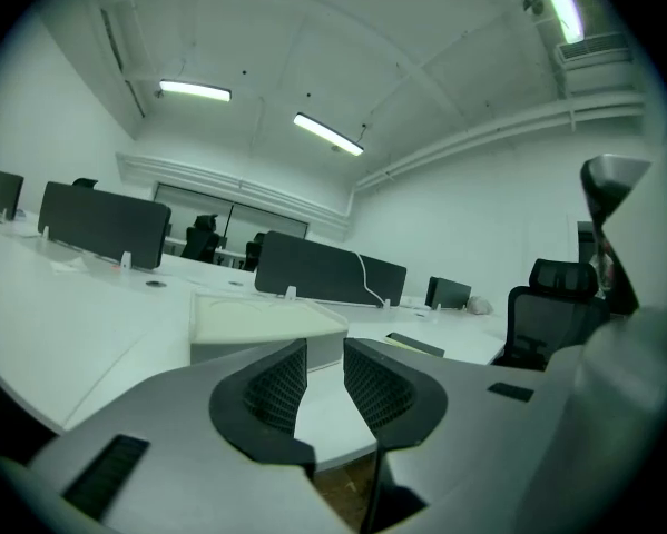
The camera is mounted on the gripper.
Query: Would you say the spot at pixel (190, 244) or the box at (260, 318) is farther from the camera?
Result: the spot at pixel (190, 244)
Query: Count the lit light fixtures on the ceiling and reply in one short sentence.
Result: There are three lit ceiling lights.
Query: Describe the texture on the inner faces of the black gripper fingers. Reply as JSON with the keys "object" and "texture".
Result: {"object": "gripper fingers", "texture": "grid-like"}
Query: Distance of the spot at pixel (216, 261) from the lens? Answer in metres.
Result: approx. 2.59 m
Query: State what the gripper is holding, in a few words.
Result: Nothing; it's empty
